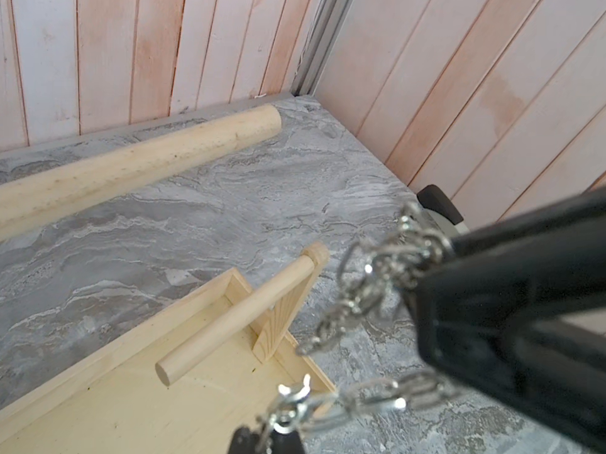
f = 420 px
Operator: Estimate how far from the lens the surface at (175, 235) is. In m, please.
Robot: The camera is 0.458 m from the surface at (175, 235).
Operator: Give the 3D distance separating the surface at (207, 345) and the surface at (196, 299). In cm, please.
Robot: Just about 14.4 cm.
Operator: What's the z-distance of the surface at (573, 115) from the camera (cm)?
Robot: It's about 56.0 cm away.
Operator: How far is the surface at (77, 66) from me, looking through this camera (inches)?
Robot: It's about 17.7 in away.
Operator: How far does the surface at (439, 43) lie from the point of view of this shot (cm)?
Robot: 62.3 cm.
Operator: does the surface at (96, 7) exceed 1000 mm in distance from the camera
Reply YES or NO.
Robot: NO.
